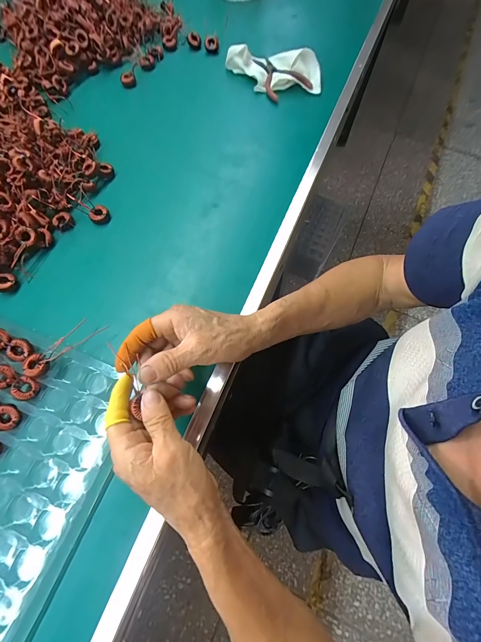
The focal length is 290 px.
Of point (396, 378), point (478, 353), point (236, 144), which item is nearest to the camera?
point (478, 353)

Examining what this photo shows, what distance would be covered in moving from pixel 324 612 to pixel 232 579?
0.86 m

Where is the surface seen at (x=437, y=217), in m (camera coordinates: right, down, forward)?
(0.204, -0.108, 0.299)

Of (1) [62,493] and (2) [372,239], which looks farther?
(2) [372,239]

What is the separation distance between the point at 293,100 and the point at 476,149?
157.3 centimetres

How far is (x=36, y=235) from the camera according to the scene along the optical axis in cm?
39.1

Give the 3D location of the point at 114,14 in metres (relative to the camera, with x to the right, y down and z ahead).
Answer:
(-0.238, -0.580, 0.548)

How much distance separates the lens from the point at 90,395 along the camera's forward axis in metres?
0.33

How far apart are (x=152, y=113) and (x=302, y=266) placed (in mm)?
722

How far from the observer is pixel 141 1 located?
0.59m

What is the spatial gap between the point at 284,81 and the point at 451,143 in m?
1.49

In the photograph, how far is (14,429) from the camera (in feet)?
1.04

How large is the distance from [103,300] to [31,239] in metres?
0.13

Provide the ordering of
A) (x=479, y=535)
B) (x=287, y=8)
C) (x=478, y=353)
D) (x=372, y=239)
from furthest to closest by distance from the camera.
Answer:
(x=372, y=239) > (x=287, y=8) > (x=478, y=353) > (x=479, y=535)

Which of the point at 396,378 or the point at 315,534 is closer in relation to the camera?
the point at 396,378

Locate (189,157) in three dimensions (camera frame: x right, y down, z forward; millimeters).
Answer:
(-87, -277, 491)

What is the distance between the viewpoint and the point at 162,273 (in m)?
0.39

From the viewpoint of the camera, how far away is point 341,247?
4.116 ft

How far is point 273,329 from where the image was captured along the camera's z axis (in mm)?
303

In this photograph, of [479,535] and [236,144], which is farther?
[236,144]

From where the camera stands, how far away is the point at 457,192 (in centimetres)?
136.5

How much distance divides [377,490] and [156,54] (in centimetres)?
78.5

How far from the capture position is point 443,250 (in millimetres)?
274
